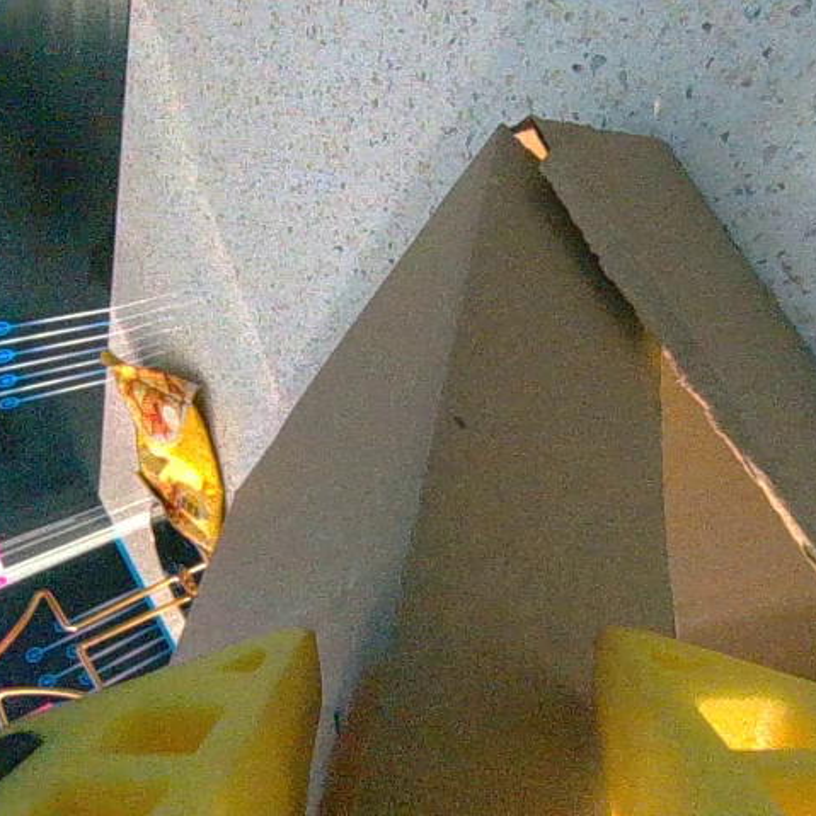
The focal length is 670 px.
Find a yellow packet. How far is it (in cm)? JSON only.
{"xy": [179, 471], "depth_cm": 51.8}
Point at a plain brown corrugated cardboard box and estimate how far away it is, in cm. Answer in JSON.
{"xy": [573, 431], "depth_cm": 12.2}
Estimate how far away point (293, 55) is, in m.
0.28
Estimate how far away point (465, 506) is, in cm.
10.1
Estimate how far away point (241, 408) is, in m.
0.44
